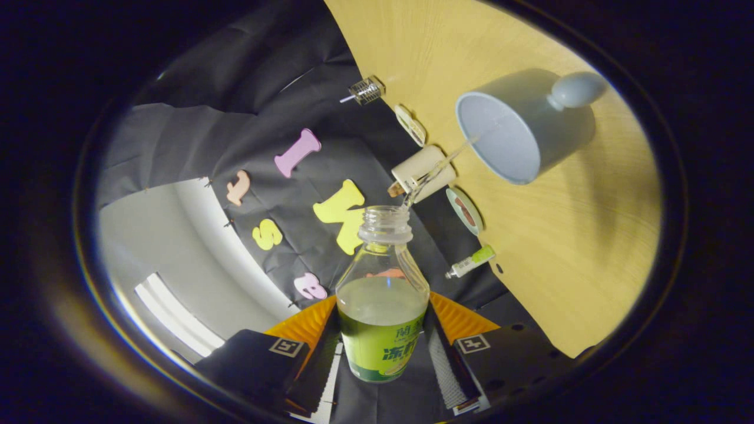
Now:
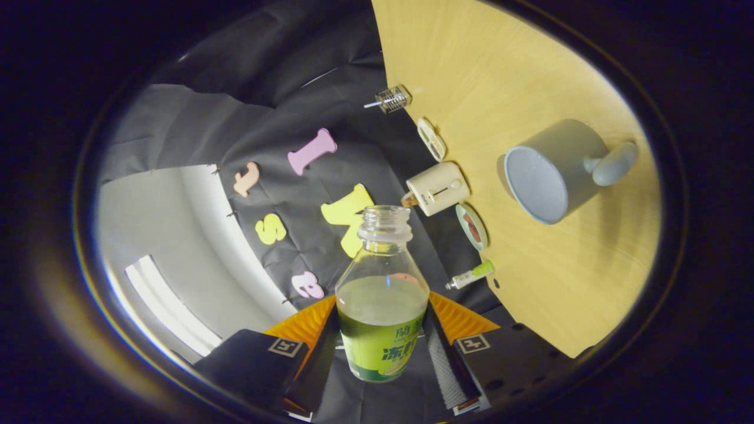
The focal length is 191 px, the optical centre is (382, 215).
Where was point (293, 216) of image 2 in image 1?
[287, 219]
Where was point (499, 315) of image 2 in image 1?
[506, 303]
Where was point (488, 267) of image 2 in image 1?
[488, 251]
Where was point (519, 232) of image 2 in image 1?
[512, 210]
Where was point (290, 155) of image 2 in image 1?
[276, 159]
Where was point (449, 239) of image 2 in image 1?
[445, 227]
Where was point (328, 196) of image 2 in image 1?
[319, 195]
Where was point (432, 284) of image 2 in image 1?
[432, 275]
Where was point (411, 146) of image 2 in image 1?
[393, 135]
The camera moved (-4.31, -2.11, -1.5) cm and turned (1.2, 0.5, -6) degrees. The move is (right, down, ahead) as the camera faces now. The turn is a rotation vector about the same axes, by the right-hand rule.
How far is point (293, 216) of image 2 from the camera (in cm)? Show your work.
In image 1: (287, 219)
Lens distortion: too large to triangulate
Estimated depth ≈ 100.7 cm
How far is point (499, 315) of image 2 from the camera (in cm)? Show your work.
In image 1: (506, 303)
Lens distortion: too large to triangulate
Estimated depth ≈ 71.7 cm
